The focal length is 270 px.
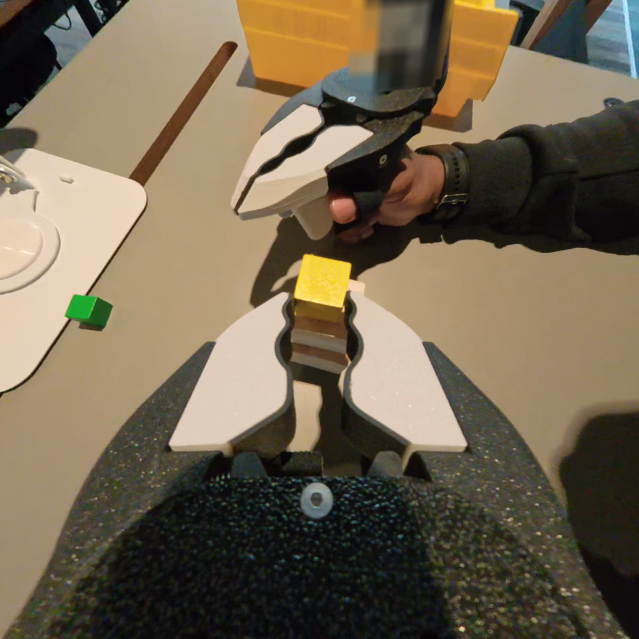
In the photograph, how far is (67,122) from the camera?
305mm

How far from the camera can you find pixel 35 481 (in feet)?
0.65

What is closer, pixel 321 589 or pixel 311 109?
pixel 321 589

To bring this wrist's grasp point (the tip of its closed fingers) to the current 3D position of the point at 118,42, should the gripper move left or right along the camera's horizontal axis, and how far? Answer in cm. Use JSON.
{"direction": "left", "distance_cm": 26.5}

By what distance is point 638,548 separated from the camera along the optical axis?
207 millimetres

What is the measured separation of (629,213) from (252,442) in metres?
0.39

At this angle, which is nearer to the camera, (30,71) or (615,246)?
(615,246)

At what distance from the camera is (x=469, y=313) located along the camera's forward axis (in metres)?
0.26

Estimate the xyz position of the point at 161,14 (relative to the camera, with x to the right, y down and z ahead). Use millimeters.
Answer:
(-222, -428, 376)

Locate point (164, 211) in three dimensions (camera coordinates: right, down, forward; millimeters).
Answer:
(-160, -111, 276)

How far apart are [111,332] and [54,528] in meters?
0.14

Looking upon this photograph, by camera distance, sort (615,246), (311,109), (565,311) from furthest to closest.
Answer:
(615,246)
(565,311)
(311,109)

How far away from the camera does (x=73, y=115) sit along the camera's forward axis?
0.31m

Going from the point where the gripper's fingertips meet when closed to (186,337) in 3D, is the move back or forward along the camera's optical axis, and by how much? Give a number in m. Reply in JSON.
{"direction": "forward", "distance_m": 0.093}

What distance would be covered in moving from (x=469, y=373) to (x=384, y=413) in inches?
8.22

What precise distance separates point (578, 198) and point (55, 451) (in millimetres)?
489

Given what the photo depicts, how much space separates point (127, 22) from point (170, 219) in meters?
0.34

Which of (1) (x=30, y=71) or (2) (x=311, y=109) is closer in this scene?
(2) (x=311, y=109)

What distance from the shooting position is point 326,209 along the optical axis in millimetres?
188

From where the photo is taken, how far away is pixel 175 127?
313mm

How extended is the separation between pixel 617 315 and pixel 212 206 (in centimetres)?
42.6

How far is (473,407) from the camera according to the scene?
7.3cm

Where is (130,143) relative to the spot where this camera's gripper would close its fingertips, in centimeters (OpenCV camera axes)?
(-21.2, -18.8, 15.7)

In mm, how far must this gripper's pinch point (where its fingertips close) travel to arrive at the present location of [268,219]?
175

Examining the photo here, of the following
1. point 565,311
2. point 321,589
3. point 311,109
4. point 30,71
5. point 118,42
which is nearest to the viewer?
point 321,589

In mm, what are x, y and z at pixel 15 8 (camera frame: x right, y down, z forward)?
(-1143, -1167, 1007)

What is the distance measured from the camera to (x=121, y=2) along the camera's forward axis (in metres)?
1.87
